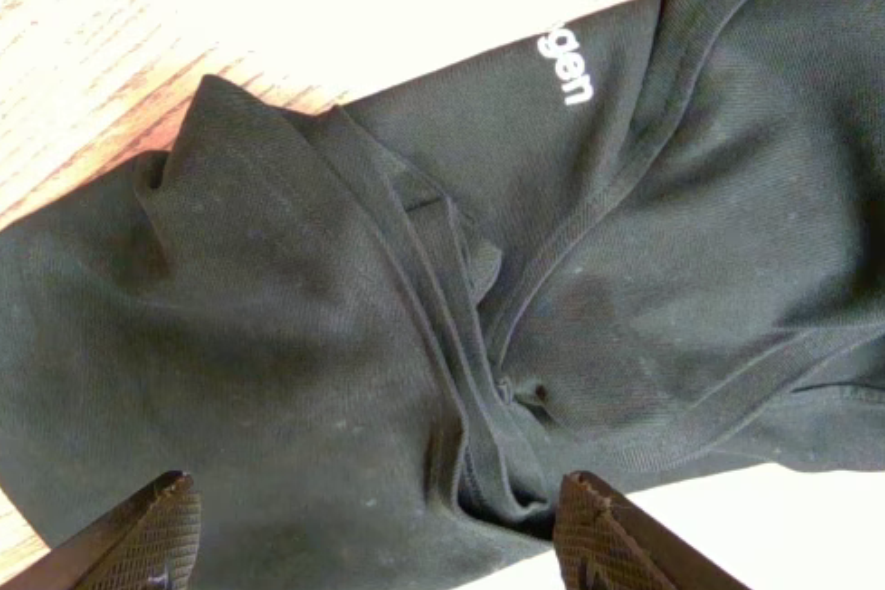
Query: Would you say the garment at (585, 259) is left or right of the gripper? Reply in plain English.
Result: To line up with the garment, the gripper must shift right.
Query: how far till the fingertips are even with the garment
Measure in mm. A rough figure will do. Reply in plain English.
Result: Looking down the gripper's axis, the fingertips are behind the garment by 112 millimeters.
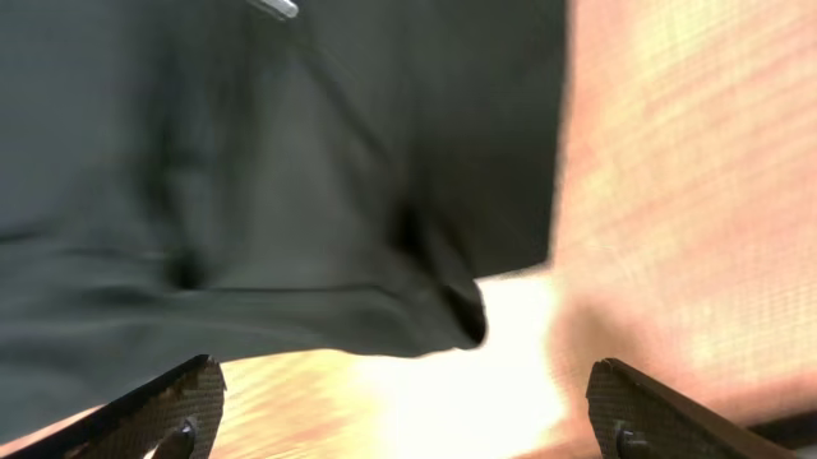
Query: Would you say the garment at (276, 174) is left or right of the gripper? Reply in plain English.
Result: To line up with the garment, the gripper must shift left.
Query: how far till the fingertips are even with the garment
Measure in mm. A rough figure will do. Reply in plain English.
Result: Looking down the gripper's axis, the fingertips are behind the garment by 127 millimeters.
